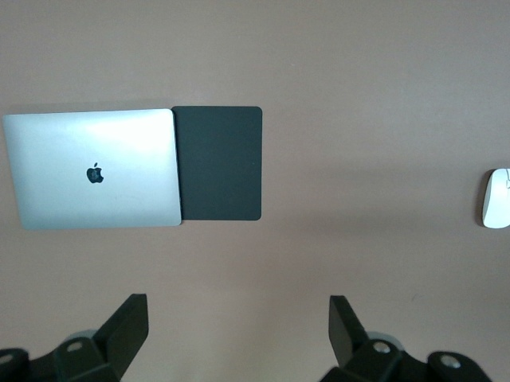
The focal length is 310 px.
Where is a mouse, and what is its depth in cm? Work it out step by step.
Position in the image: (496, 199)
Edges: (495, 169), (495, 228)
Apparent size = 228 − 169 = 59 px
Real size ≈ 11.4 cm
Depth = focal length × real size ÷ apparent size = 310 × 11.4 ÷ 59 = 59.9 cm
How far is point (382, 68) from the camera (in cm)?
53.5
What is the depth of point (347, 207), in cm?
58.0
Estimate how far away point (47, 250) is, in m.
0.592
